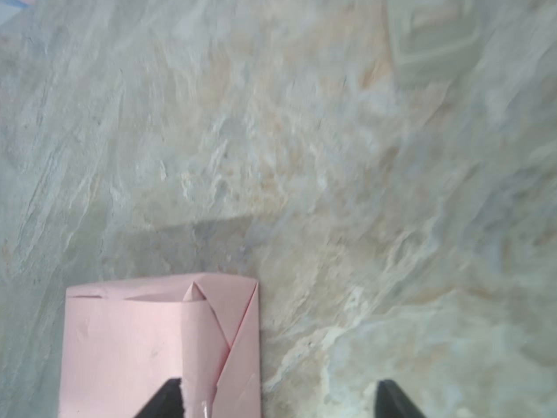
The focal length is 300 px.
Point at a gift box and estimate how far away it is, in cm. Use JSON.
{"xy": [147, 330], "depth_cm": 17.7}
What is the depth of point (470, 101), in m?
0.194
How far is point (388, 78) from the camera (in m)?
0.220
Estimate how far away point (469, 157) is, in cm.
19.0
